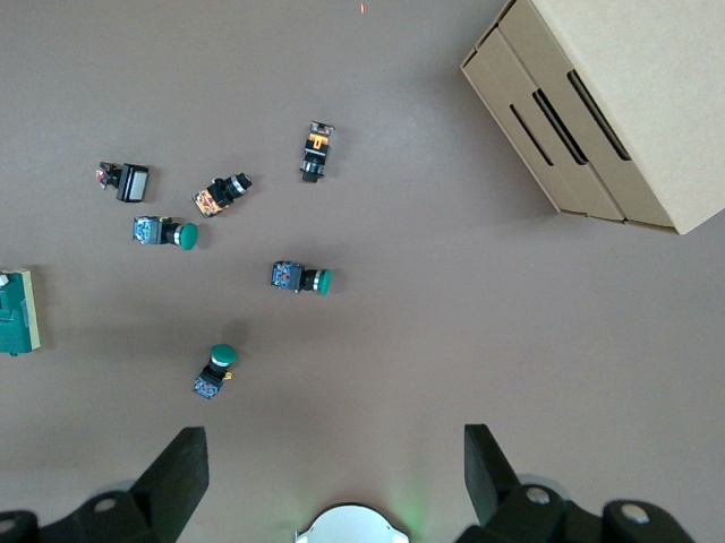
### Roughly how far is the spot at (495, 82) from the spot at (121, 348) in the actual scene in m? A rough figure will do.
roughly 0.64 meters

### Camera distance of the spot at (232, 215) in m? A rough figure will do.
The camera is 0.62 meters from the spot at (232, 215).

### I'd like the distance from the camera to the spot at (229, 32). Give it in m. A rough figure will do.
That's 0.57 meters.

### Work out which of the spot at (694, 260) and the spot at (495, 82) is closer to the camera.
Looks like the spot at (495, 82).

### How far off is the spot at (502, 328) from whoever took this picture in m? A rough figure will do.
I'd say 0.65 meters.

### please estimate depth for the spot at (121, 348)
Give it in m. A rough figure will do.
0.66 meters.

### Estimate the distance from the camera to the spot at (300, 488). Give it in m. A rough figure will do.
Depth: 0.71 meters.

